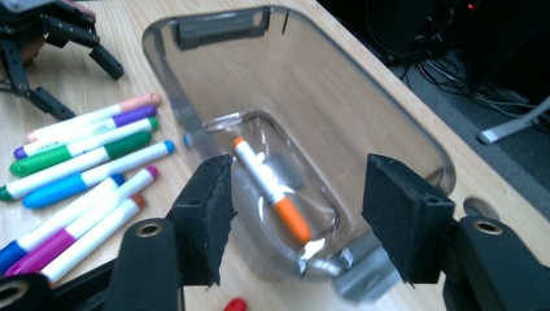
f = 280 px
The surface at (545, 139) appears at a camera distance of 161 centimeters.
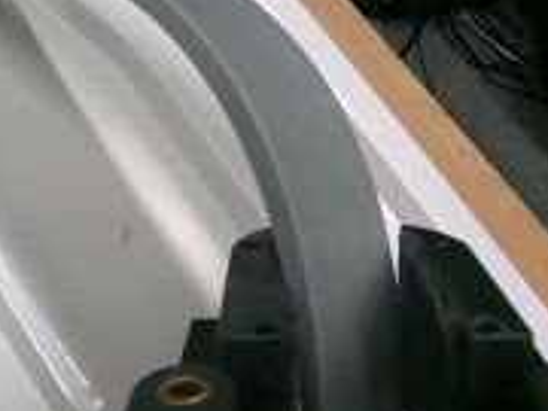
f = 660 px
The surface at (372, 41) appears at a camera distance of 44 centimeters.
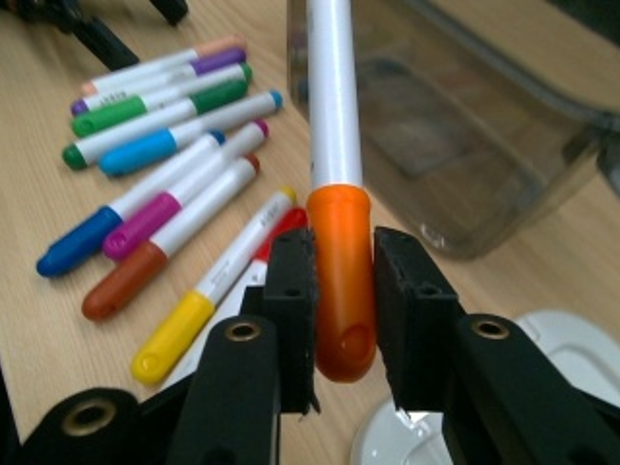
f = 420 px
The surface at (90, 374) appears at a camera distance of 20 centimeters.
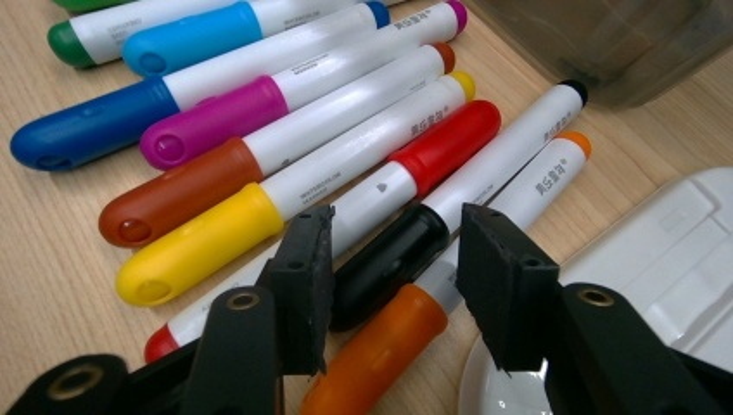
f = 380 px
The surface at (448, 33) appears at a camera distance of 16 centimeters.
